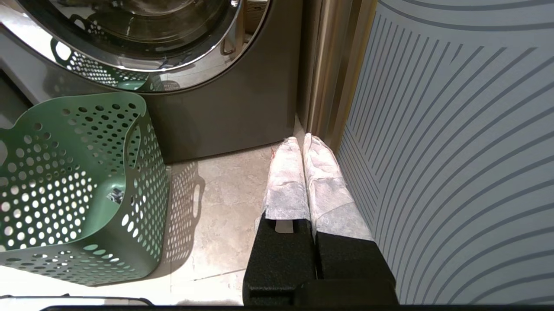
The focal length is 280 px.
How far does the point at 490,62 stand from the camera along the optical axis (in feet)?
0.587

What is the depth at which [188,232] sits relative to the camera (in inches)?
29.93

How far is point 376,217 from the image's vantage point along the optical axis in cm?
36.6

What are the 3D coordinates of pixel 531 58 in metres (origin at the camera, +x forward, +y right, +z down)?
(0.154, 0.144, -0.056)

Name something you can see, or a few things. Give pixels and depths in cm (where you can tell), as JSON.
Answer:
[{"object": "striped glass door", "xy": [454, 129]}, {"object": "basket", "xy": [86, 172], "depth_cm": 77.2}]

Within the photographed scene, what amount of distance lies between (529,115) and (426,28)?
112 mm

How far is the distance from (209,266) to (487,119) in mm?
674

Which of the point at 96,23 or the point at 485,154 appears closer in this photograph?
the point at 485,154

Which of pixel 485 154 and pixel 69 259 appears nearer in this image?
pixel 485 154

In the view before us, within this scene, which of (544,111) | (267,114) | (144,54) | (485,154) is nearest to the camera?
(544,111)

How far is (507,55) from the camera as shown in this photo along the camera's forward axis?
167 mm

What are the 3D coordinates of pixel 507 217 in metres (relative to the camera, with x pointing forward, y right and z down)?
(0.182, 0.154, 0.040)

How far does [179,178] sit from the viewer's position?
869 millimetres

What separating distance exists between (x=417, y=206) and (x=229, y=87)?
56.0 cm

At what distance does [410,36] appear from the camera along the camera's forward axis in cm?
24.9

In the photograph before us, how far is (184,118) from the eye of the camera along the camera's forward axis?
756mm

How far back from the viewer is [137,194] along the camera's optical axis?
0.554 m

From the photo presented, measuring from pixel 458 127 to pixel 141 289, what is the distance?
0.734m
